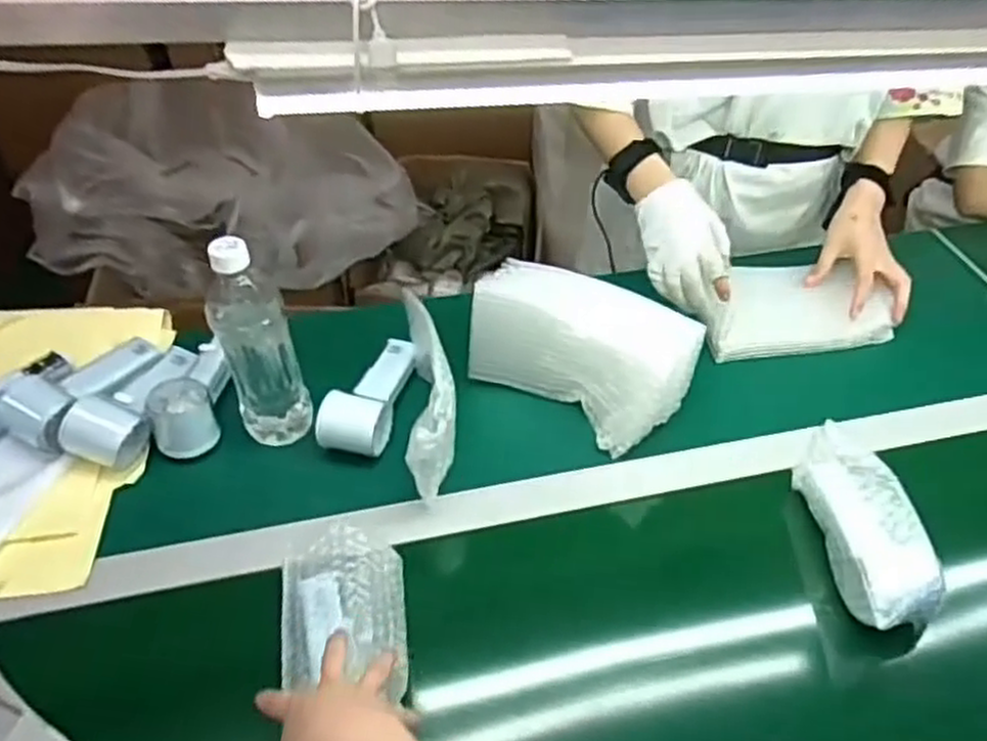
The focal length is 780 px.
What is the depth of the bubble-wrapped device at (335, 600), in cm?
62.1
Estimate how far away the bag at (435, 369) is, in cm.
75.5
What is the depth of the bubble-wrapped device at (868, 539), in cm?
67.9
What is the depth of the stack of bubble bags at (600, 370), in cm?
78.0
